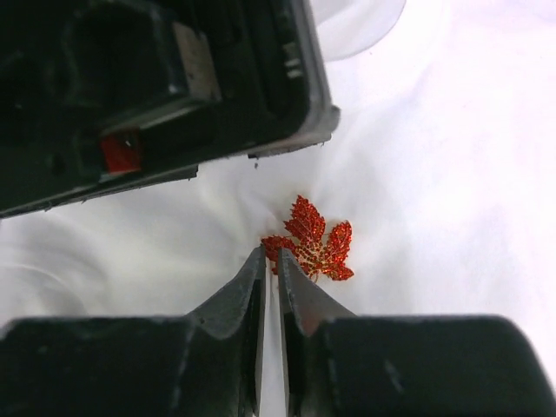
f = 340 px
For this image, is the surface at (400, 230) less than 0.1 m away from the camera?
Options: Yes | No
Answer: No
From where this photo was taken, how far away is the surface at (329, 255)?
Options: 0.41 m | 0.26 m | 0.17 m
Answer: 0.17 m
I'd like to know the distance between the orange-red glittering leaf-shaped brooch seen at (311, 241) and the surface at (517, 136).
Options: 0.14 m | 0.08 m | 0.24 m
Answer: 0.14 m
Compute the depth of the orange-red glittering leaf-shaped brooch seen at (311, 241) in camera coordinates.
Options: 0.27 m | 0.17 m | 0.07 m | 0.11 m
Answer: 0.17 m
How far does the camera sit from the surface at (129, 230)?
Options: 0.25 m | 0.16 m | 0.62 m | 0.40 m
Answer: 0.16 m
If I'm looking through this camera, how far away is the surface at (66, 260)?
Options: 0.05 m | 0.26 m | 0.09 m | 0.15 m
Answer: 0.15 m
